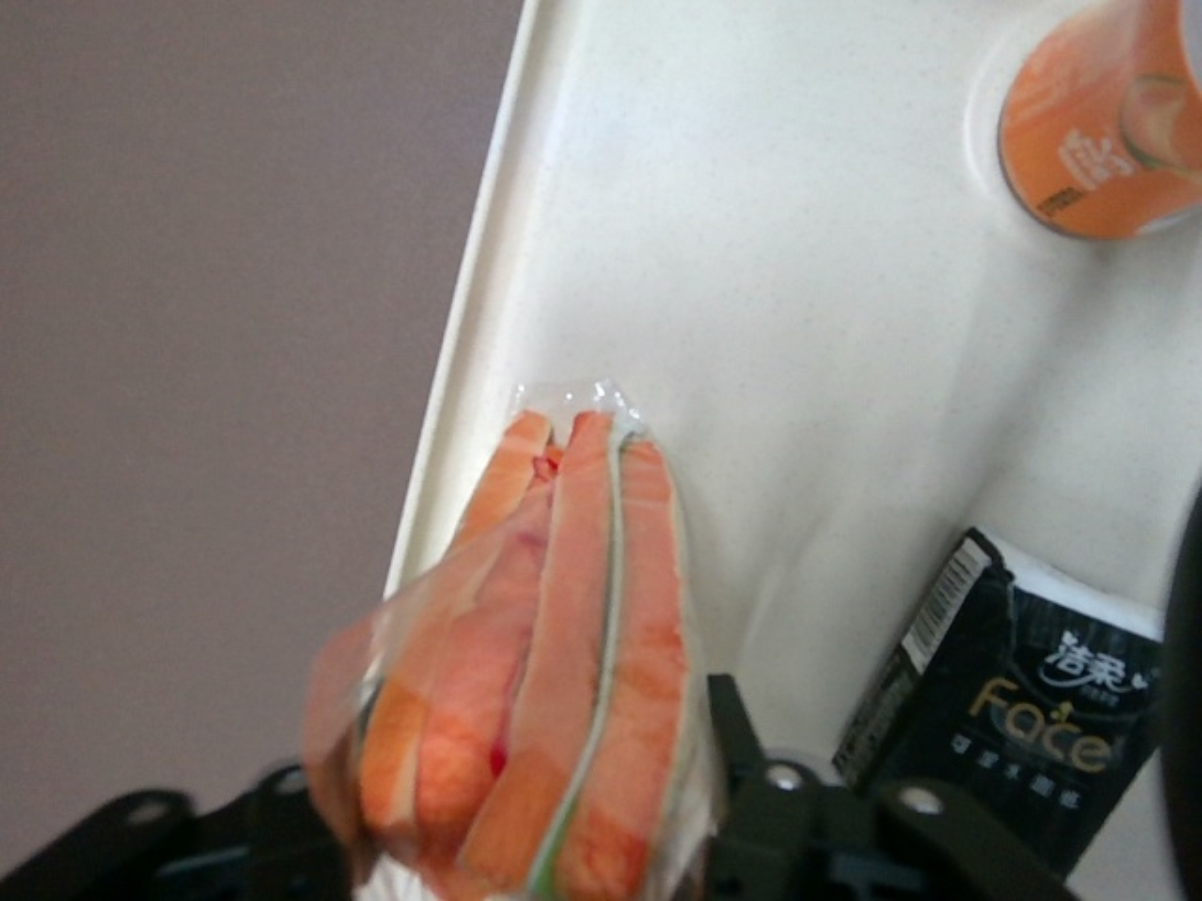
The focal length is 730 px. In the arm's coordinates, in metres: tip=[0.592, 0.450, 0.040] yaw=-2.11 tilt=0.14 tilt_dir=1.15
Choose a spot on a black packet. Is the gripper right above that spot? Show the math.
Black packet: at (1015, 697)
Spot straight below the gripper: (596, 624)
Offset right in the image ≈ 0.096 m
Offset up in the image ≈ -0.003 m
Image right, in the arm's axes = (cos(yaw), sin(yaw)) = (cos(-2.11), sin(-2.11)) = (-0.513, -0.858)
Image up, in the arm's axes = (-sin(yaw), cos(yaw)) = (0.858, -0.513)
Move = offset right · image right + offset up · image up = 0.096 · (-0.513, -0.858) + (-0.003) · (0.858, -0.513) = (-0.052, -0.081) m
New position = tip + move = (0.592, 0.450) + (-0.052, -0.081) = (0.540, 0.369) m
Length of the move = √((-0.052)² + (-0.081)²) = 0.096 m
Lined up (within 0.02 m)? 0.096 ≥ 0.02, so no
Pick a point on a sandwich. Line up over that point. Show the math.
Sandwich: at (536, 676)
Spot straight below the gripper: (596, 624)
Offset right in the image ≈ 0.005 m, after correcting for the viewing angle (in raw pixels, the point is left of the landing spot)
Offset up in the image ≈ 0.024 m, after correcting for the viewing angle (in raw pixels, the point is below the landing spot)
Image right, in the arm's axes = (cos(yaw), sin(yaw)) = (cos(-2.11), sin(-2.11)) = (-0.513, -0.858)
Image up, in the arm's axes = (-sin(yaw), cos(yaw)) = (0.858, -0.513)
Move = offset right · image right + offset up · image up = 0.005 · (-0.513, -0.858) + 0.024 · (0.858, -0.513) = (0.018, -0.017) m
New position = tip + move = (0.592, 0.450) + (0.018, -0.017) = (0.610, 0.433) m
Length of the move = √(0.018² + (-0.017)²) = 0.025 m
Lined up before the move (within 0.02 m)? 0.025 ≥ 0.02, so no
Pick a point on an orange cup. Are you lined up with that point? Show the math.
Orange cup: at (1107, 113)
Spot straight below the gripper: (596, 624)
Offset right in the image ≈ 0.101 m
Offset up in the image ≈ 0.113 m
Image right, in the arm's axes = (cos(yaw), sin(yaw)) = (cos(-2.11), sin(-2.11)) = (-0.513, -0.858)
Image up, in the arm's axes = (-sin(yaw), cos(yaw)) = (0.858, -0.513)
Move = offset right · image right + offset up · image up = 0.101 · (-0.513, -0.858) + 0.113 · (0.858, -0.513) = (0.045, -0.145) m
New position = tip + move = (0.592, 0.450) + (0.045, -0.145) = (0.637, 0.305) m
Length of the move = √(0.045² + (-0.145)²) = 0.152 m
Lined up (within 0.02 m)? 0.152 ≥ 0.02, so no
